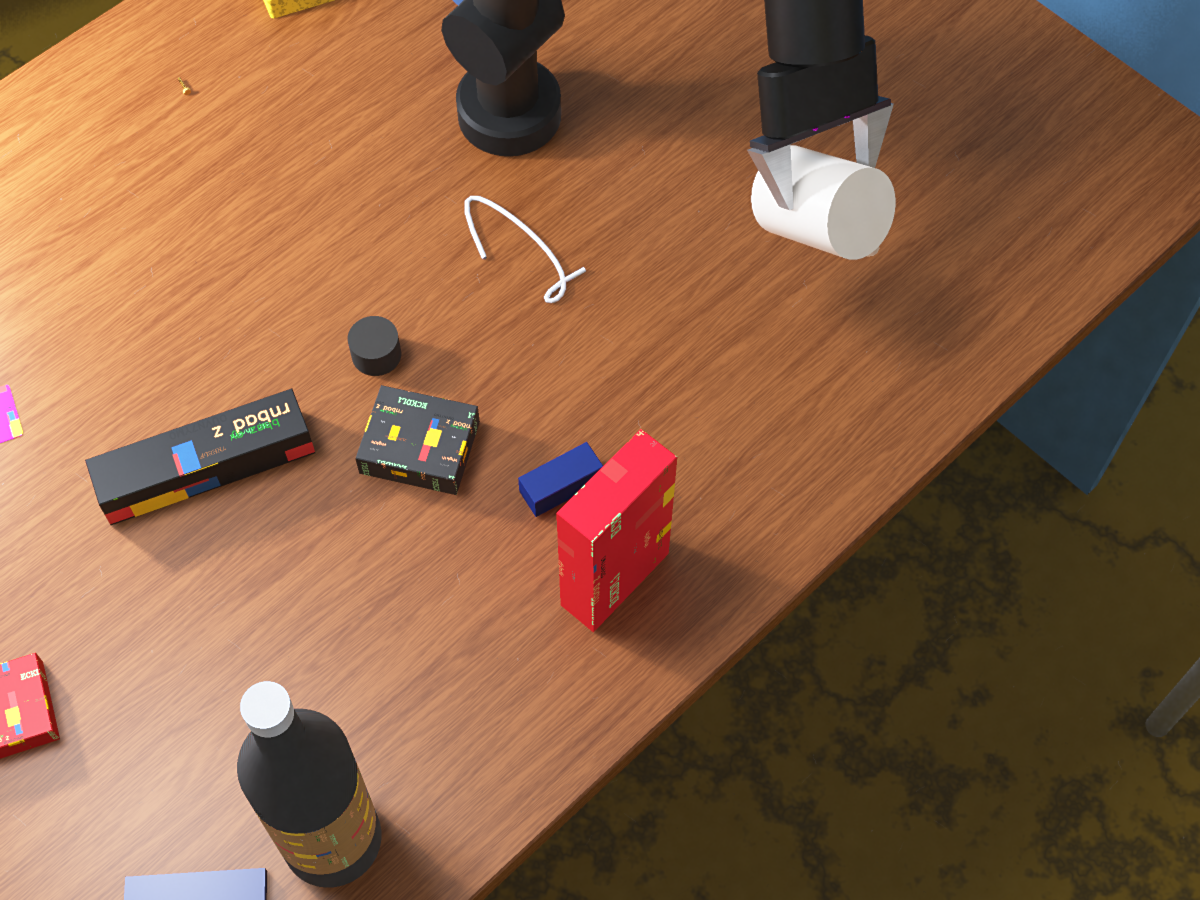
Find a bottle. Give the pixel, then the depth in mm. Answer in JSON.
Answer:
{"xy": [306, 789], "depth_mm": 1122}

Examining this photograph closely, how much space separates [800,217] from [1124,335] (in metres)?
0.729

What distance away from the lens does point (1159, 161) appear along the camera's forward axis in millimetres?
1618

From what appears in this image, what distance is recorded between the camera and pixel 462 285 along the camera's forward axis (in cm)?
155.1

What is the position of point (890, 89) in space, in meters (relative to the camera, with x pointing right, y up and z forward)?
(0.278, 0.345, 1.657)

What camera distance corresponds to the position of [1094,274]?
1559mm

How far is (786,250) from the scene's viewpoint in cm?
157.0

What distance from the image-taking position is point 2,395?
149.6 centimetres

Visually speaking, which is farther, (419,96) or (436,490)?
(419,96)

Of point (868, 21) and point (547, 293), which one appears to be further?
point (868, 21)

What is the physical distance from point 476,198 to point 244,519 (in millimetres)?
373

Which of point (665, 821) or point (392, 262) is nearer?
point (392, 262)

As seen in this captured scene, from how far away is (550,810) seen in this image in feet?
4.358

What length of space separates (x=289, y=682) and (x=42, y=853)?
22.3 cm

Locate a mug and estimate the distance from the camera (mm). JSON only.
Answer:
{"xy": [830, 205], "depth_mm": 1336}

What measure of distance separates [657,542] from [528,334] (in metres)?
0.254

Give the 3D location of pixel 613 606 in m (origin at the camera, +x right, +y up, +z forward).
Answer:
(0.011, -0.126, 1.395)

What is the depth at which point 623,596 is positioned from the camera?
140.0cm

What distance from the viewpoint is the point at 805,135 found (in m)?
1.344
